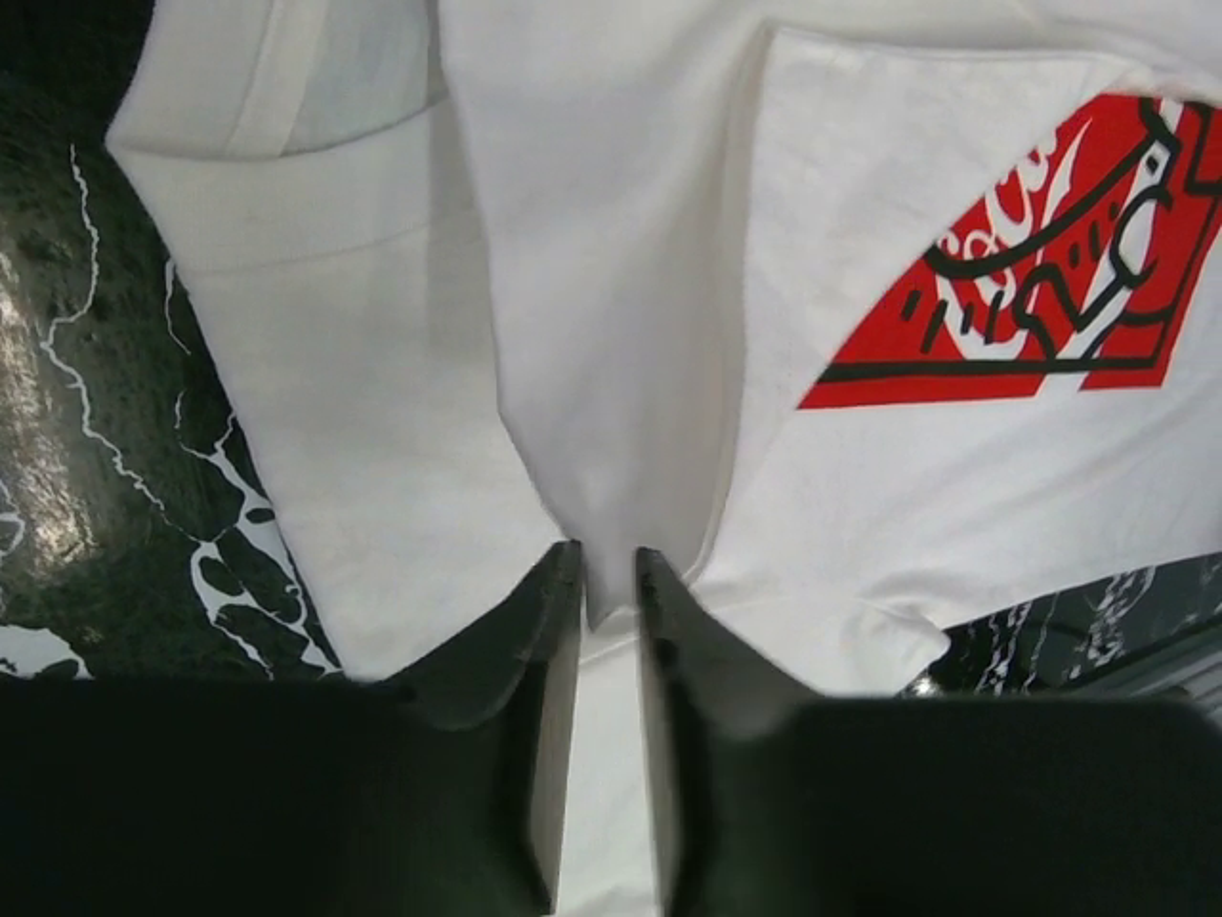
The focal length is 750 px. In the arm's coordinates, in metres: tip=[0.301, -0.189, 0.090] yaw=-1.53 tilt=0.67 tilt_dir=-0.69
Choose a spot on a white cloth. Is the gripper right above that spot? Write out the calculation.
White cloth: pixel (333, 268)
Spot straight below the gripper: (478, 441)
Gap right in the picture ≈ -0.034 m
Gap up in the picture ≈ 0.050 m
Picture right, in the arm's axes = (cos(yaw), sin(yaw)) = (cos(-1.53), sin(-1.53)) = (0.041, -0.999)
Picture up, in the arm's axes = (-sin(yaw), cos(yaw)) = (0.999, 0.041)
Move = gap right × picture right + gap up × picture up = -0.034 × (0.041, -0.999) + 0.050 × (0.999, 0.041) = (0.049, 0.036) m
New position = tip + move = (0.301, -0.189) + (0.049, 0.036) = (0.350, -0.153) m
Distance to move = √(0.049² + 0.036²) = 0.061 m
Lined up (within 0.02 m)? 0.061 ≥ 0.02, so no
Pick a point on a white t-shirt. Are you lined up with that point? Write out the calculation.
White t-shirt: pixel (715, 176)
Spot straight below the gripper: (478, 441)
Gap right in the picture ≈ 0.073 m
Gap up in the picture ≈ 0.072 m
Picture right, in the arm's axes = (cos(yaw), sin(yaw)) = (cos(-1.53), sin(-1.53)) = (0.041, -0.999)
Picture up, in the arm's axes = (-sin(yaw), cos(yaw)) = (0.999, 0.041)
Move = gap right × picture right + gap up × picture up = 0.073 × (0.041, -0.999) + 0.072 × (0.999, 0.041) = (0.075, -0.070) m
New position = tip + move = (0.301, -0.189) + (0.075, -0.070) = (0.376, -0.259) m
Distance to move = √(0.075² + (-0.070)²) = 0.103 m
Lined up (within 0.02 m)? 0.103 ≥ 0.02, so no
